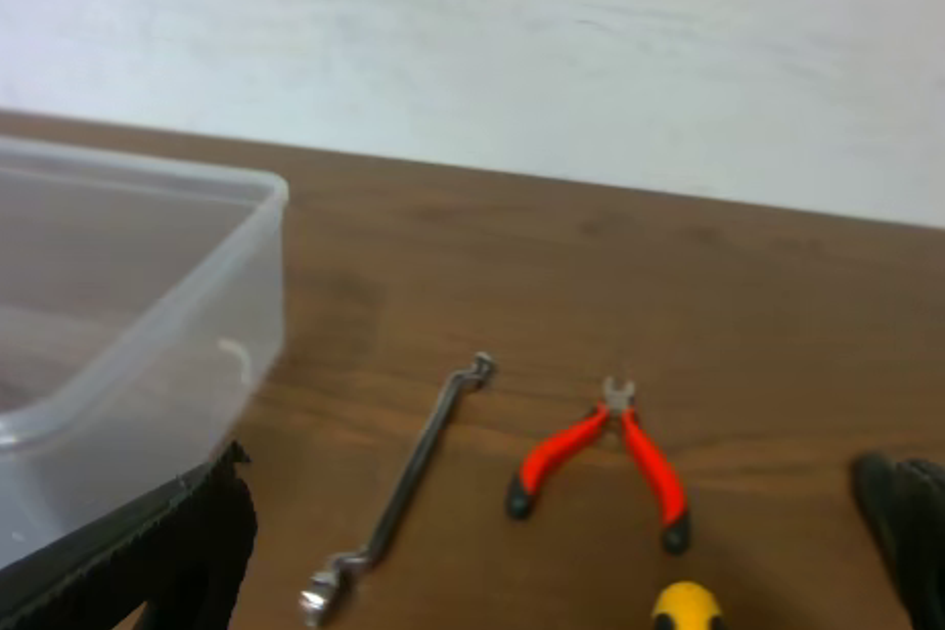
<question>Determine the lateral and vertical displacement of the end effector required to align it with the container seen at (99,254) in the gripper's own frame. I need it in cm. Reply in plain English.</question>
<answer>The in-plane displacement from the gripper axis to the container seen at (99,254) amounts to 25.4 cm to the left and 7.0 cm down.</answer>
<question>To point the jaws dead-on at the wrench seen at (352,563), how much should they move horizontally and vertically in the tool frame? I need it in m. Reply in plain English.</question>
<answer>To center the wrench seen at (352,563) on the tool axis, the gripper moves 0.084 m to the left and 0.144 m down.</answer>
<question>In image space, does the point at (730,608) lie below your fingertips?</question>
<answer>Yes.</answer>
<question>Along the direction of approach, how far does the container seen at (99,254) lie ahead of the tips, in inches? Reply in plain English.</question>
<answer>Projected onto the approach axis, the distance from the fingertips to the container seen at (99,254) comes to 10.1 in.</answer>
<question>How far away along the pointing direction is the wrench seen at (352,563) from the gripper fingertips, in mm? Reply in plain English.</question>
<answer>In the pointing direction, the distance still to close between the jaws and the wrench seen at (352,563) is 119 mm.</answer>
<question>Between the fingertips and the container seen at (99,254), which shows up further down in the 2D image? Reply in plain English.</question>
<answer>The fingertips are further down in the 2D image.</answer>
